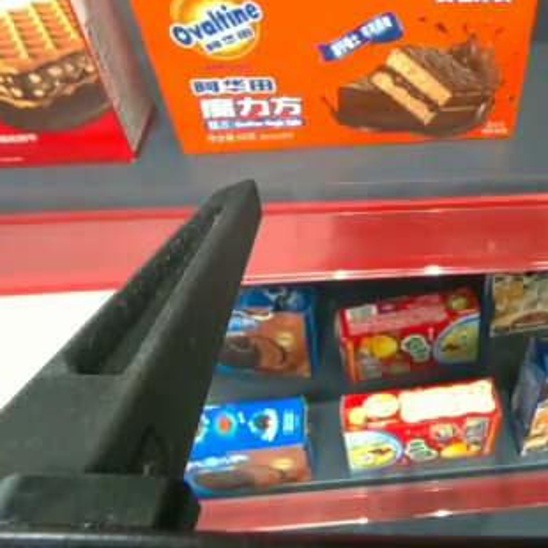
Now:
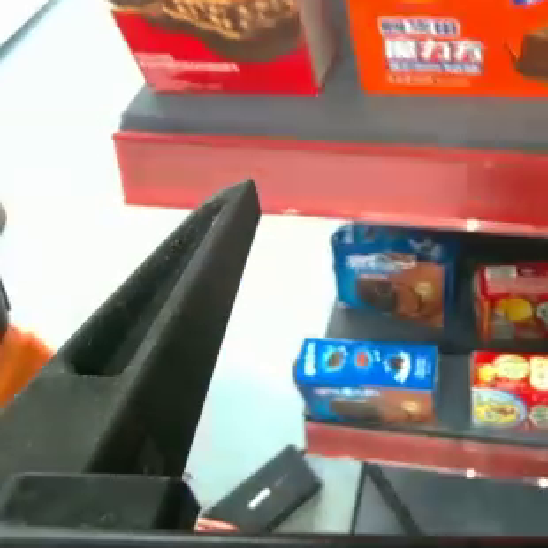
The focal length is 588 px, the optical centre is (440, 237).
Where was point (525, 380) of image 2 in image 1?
[397, 416]
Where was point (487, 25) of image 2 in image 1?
[301, 81]
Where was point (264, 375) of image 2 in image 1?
hidden
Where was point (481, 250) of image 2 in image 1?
[338, 293]
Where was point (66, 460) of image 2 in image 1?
on the gripper
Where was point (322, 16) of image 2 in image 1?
[130, 79]
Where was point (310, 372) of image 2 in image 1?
hidden
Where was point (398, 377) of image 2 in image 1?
[266, 436]
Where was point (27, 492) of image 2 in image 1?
on the gripper
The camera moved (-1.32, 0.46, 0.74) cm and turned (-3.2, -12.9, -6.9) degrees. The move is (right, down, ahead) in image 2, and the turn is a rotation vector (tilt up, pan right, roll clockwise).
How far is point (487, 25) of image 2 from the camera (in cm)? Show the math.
Match in image 1: (301, 81)
Lens distortion: small
Corrected for the turn = (301, 81) rotated by (3.2, 12.9, 6.9) degrees = (456, 42)
Shift in x = 456 - 487 = -31 px
Pixels from centre = 456 - 440 = 16 px
Depth = (focal length * move right - pixels from centre * move ahead) / shift = (588 * (-1.32) - 16 * 0.74) / (-31) = (-776.16 - 11.84) / (-31) = -788 / (-31) = 25.4 cm
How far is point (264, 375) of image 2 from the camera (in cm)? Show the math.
Match in image 1: hidden, so can't triangulate
Estimated depth ≈ 120.3 cm
